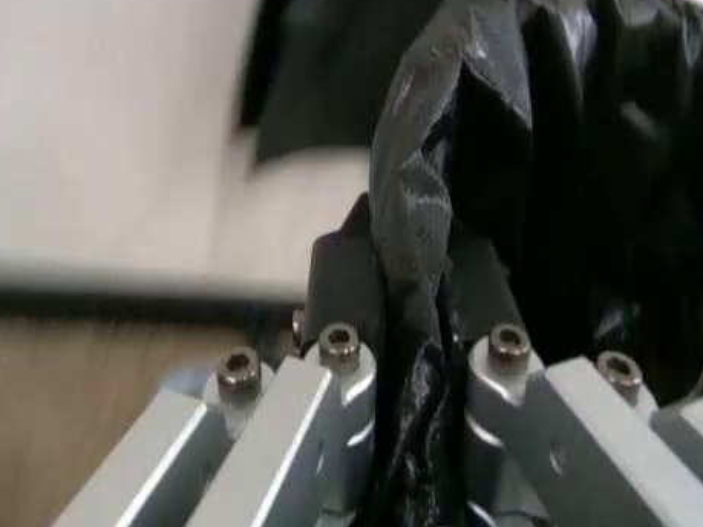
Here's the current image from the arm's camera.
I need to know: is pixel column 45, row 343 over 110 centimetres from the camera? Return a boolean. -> false
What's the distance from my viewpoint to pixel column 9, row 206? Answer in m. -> 0.38 metres
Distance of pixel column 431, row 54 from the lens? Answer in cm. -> 12 centimetres
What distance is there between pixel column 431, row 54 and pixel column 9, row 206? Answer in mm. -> 388 millimetres
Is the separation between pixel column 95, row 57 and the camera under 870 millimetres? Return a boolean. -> true
